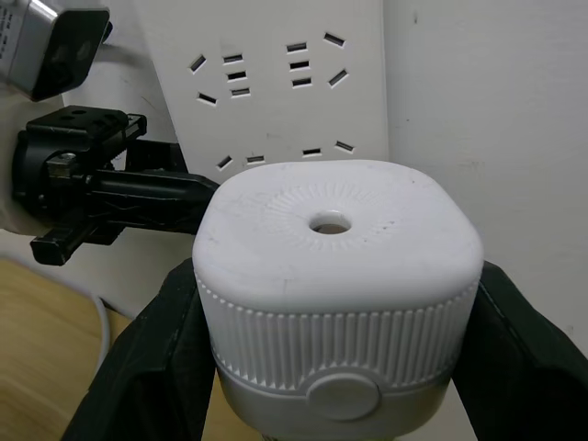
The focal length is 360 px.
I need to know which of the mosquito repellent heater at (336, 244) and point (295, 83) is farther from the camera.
Point (295, 83)
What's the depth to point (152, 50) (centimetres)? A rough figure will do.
Around 13 cm
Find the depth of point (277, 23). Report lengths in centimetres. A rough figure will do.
Around 12 cm
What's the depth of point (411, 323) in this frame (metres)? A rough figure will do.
Around 0.06 m
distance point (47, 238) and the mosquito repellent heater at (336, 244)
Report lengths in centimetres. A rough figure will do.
Around 11 cm
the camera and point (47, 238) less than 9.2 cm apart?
No
